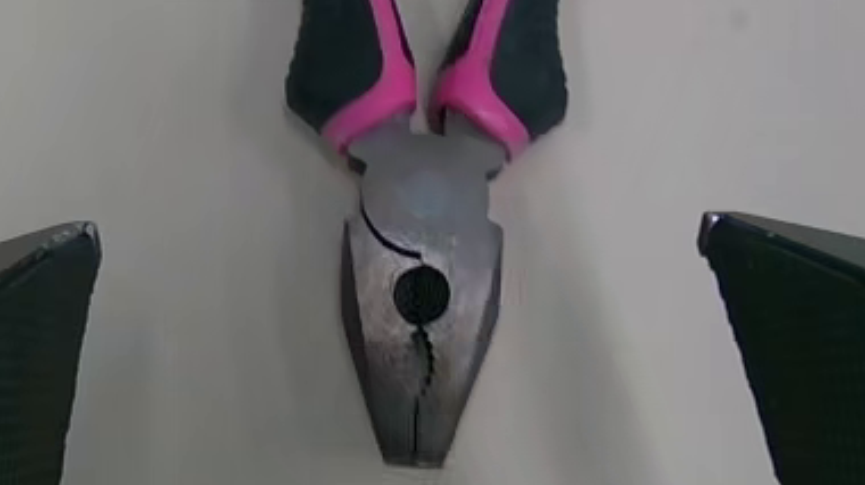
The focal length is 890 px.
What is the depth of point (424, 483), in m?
0.157
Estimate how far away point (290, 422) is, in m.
0.161
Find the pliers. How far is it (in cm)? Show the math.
Location: (424, 240)
Opposite edges: (295, 53), (563, 67)
Apparent size = √((563 − 295)² + (67 − 53)²) = 268 px
Actual size ≈ 4.9 cm
Distance from the camera = focal length × actual size / apparent size = 890 × 4.9 / 268 = 16.3 cm
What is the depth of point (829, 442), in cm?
7.8
